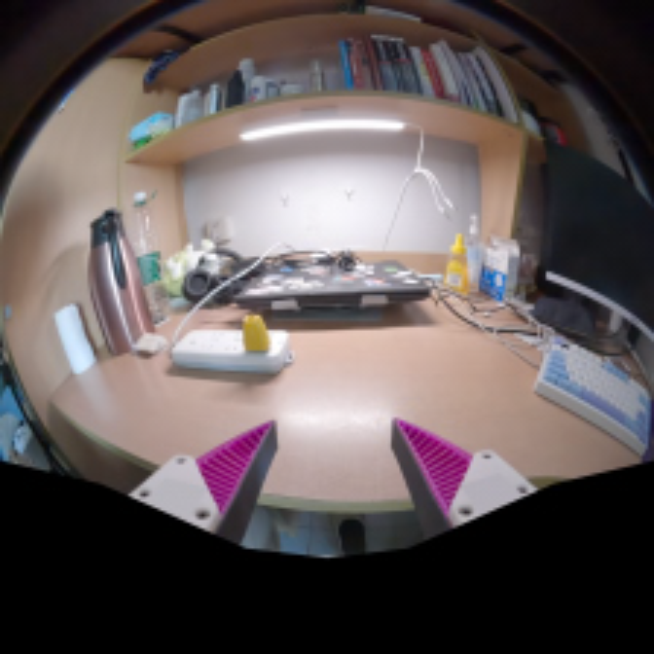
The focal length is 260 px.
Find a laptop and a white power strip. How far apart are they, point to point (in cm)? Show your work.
Laptop: at (290, 284), depth: about 47.5 cm
White power strip: at (199, 348), depth: about 33.3 cm
Offset across the image: about 15.8 cm
Depth offset = 47.5 - 33.3 = 14.2 cm
Total distance = sqrt(offset across the image^2 + depth offset^2) = sqrt(15.8^2 + 14.2^2) = 21.2 cm
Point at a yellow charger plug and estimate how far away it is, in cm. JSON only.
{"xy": [255, 334], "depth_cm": 30.6}
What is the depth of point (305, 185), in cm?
75.8
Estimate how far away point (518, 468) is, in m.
0.155
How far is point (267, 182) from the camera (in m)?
0.754
